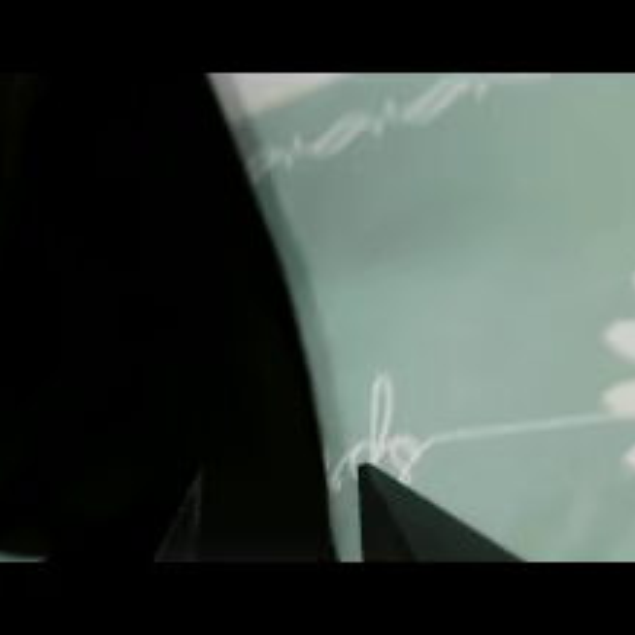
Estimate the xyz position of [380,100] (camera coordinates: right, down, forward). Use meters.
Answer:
(0.021, -0.075, 0.237)

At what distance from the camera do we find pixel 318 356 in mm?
268

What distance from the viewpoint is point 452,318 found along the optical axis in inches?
9.53

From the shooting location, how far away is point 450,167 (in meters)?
0.233

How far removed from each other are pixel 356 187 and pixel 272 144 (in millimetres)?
37

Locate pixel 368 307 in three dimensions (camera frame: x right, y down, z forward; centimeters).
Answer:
(1.9, -0.4, 25.5)

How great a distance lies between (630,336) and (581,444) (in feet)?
0.134

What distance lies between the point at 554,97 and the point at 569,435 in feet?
0.364

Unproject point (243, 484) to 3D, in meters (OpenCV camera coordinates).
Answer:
(-0.032, 0.071, 0.279)

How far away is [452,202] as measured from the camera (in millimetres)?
234

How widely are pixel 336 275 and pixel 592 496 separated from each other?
0.120 metres

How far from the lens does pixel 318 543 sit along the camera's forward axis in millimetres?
280

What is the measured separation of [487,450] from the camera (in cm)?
24.7

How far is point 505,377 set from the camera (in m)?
0.239

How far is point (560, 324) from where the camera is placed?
0.746ft

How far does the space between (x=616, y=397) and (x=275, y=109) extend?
158mm

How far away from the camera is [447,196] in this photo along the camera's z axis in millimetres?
235

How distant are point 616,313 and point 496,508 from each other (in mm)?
84
